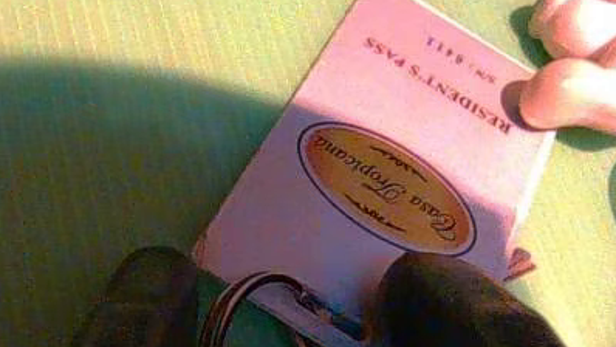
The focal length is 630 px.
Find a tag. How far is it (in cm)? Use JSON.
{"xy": [398, 151], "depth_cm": 12.8}
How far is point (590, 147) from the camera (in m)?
0.145
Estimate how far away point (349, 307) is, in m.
0.108
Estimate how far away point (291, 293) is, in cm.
10.6
